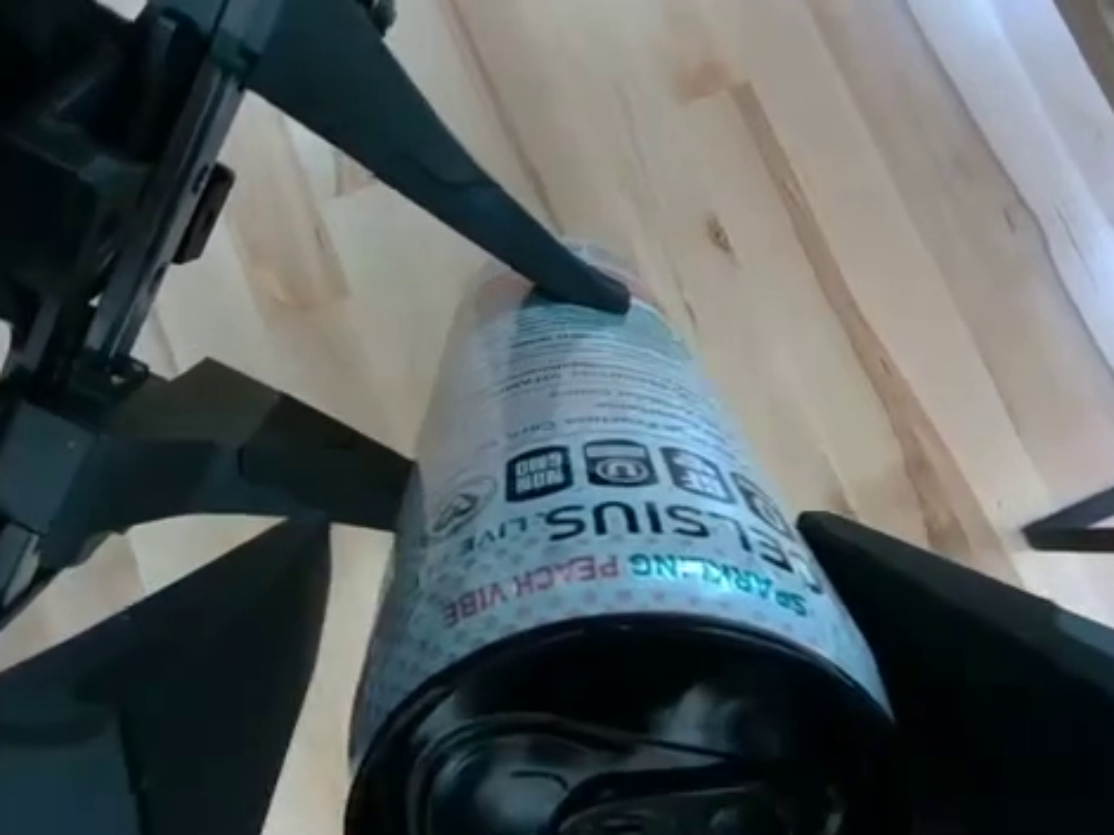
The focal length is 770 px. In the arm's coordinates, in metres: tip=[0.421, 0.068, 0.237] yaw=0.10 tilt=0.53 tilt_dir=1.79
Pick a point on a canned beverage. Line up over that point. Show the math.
Canned beverage: at (623, 698)
Where the gripper would land: (580, 552)
Error right in the picture: about 0.003 m
Error up in the picture: about -0.013 m
Picture right, in the arm's axes = (cos(yaw), sin(yaw)) = (cos(0.10), sin(0.10)) = (0.995, 0.100)
Picture up, in the arm's axes = (-sin(yaw), cos(yaw)) = (-0.100, 0.995)
Move = error right * picture right + error up * picture up = 0.003 * (0.995, 0.100) + (-0.013) * (-0.100, 0.995) = (0.004, -0.013) m
Target = tip + move = (0.421, 0.068) + (0.004, -0.013) = (0.425, 0.055) m
Distance to move = sqrt(0.004^2 + (-0.013)^2) = 0.014 m
Lined up to begin with (within 0.02 m)? 0.014 < 0.02, so yes
